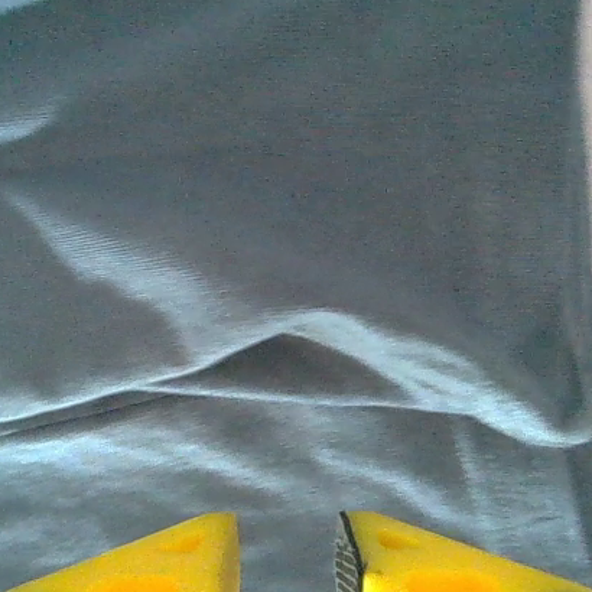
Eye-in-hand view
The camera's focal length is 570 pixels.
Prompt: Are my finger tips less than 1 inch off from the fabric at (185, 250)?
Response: no

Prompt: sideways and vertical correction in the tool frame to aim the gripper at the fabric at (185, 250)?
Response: left: 2.1 cm; up: 3.4 cm

